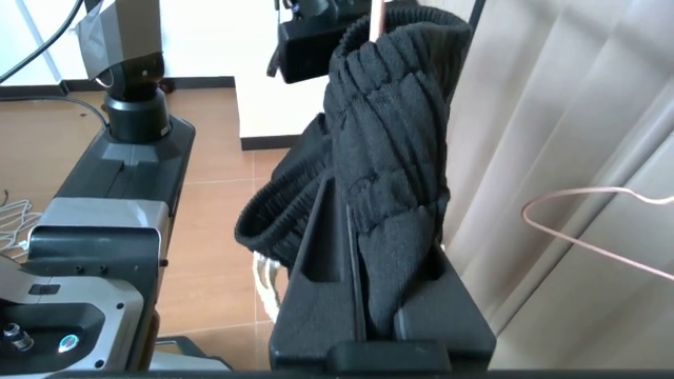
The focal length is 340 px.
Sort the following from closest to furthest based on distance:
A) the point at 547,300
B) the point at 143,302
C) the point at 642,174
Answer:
1. the point at 143,302
2. the point at 642,174
3. the point at 547,300

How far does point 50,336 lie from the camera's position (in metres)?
0.354

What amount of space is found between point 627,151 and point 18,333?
0.998 meters

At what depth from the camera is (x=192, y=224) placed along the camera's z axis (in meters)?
1.493

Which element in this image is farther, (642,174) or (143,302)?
(642,174)

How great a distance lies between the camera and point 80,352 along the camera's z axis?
34.4cm

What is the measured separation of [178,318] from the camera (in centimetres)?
118.4

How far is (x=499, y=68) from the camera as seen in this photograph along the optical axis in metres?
1.030

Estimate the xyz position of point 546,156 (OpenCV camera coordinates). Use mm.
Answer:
(547, -87, 873)

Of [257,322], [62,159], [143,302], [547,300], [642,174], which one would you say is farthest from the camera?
[62,159]

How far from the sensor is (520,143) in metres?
0.967

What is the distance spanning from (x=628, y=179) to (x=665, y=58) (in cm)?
23.0

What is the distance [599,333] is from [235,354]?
1.041 meters

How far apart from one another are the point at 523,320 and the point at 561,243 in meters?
0.308

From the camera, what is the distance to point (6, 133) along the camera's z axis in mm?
1879

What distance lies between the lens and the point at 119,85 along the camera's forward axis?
0.451 metres

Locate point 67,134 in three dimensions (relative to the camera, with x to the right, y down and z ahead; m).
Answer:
(-1.570, -0.324, 1.928)

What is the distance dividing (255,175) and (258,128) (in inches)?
11.95

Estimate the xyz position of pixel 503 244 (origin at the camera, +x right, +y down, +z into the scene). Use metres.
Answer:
(0.535, 0.176, 1.072)

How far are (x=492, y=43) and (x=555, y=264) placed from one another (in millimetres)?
690

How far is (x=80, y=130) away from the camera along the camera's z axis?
1.972 metres

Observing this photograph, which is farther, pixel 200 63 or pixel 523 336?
pixel 200 63

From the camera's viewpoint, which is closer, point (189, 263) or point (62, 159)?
point (189, 263)
